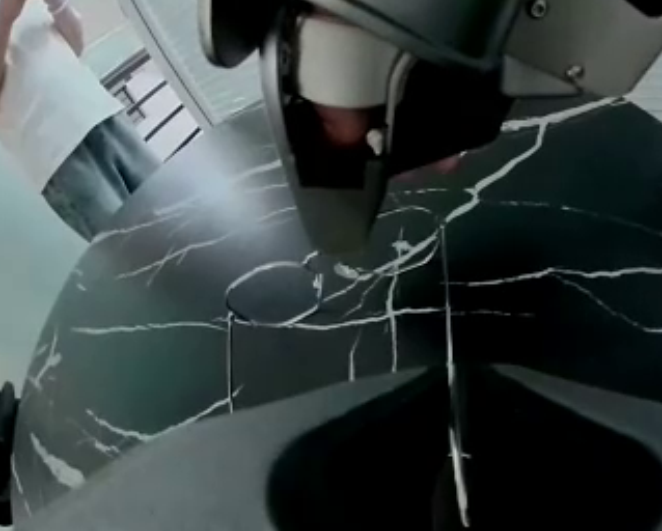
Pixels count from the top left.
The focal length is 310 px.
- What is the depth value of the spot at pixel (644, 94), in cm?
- Estimated at 26.3 cm.
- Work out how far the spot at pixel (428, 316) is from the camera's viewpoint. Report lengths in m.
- The spot at pixel (428, 316) sits about 0.160 m away.
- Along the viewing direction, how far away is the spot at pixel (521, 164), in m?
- About 0.177 m from the camera.
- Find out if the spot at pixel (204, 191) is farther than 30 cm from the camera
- Yep
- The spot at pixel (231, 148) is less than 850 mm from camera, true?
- Yep
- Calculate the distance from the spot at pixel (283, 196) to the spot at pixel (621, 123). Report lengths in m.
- About 0.296 m, straight-line.
